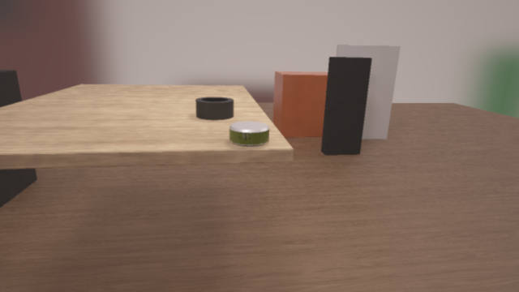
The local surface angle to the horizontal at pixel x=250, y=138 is 90°.
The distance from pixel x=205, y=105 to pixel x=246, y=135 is 26.9 centimetres.
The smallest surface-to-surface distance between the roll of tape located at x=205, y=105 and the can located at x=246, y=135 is 17.4 centimetres.
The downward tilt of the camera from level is 17°.
